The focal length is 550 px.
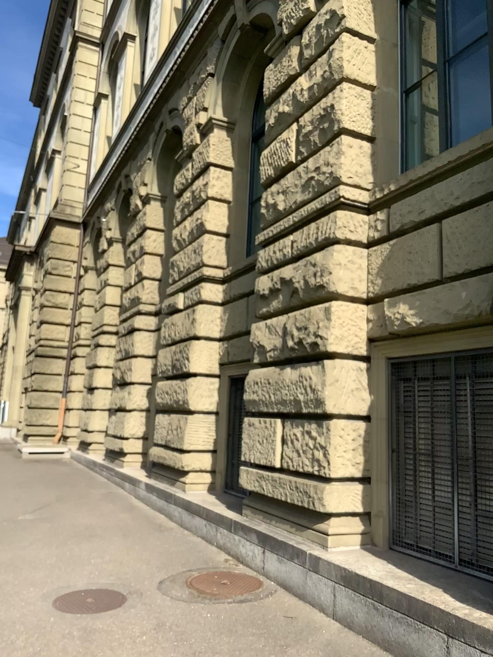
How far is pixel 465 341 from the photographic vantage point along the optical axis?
13.1ft

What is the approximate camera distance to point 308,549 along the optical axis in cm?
430

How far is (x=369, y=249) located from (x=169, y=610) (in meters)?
3.29

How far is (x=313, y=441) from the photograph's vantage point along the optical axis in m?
4.72

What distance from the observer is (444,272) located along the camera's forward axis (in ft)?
13.3

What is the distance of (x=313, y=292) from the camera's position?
195 inches

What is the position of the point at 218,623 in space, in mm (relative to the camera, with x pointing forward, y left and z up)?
(3732, 184, -2044)

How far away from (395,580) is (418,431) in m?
1.19

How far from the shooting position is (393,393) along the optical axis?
15.2ft

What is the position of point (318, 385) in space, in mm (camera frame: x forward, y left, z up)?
(4746, -627, -547)

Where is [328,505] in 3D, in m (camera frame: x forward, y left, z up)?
(4.48, -0.68, -1.50)

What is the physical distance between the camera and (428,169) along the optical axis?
14.1 feet

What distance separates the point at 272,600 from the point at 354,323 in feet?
7.51

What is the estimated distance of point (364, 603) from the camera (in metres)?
3.62

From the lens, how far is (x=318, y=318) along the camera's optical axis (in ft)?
16.0

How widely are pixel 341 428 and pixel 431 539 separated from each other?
41.3 inches
